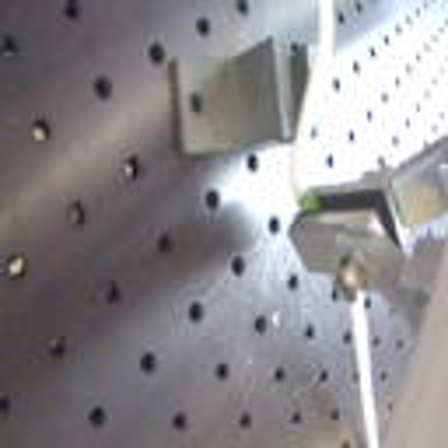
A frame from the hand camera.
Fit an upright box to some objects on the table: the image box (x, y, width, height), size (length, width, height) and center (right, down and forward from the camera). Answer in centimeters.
metal angle bracket: [172, 38, 143, 116], [4.9, 3.0, 2.9], [0.8, -3.7, 14.1] cm

